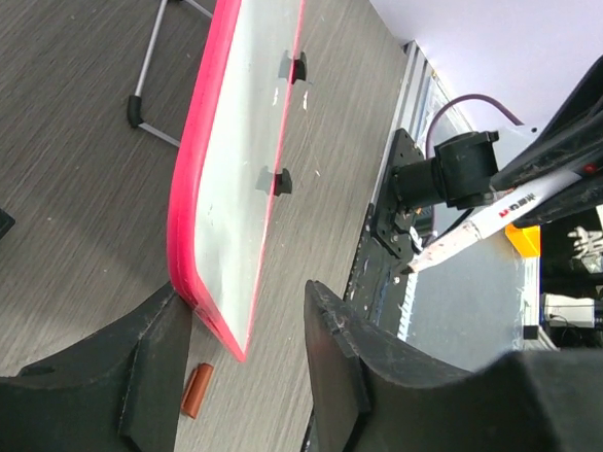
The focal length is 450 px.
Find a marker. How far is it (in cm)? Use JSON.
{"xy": [534, 192], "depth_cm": 17.1}
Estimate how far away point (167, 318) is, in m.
0.105
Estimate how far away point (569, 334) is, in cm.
337.6
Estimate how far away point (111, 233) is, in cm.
33.5
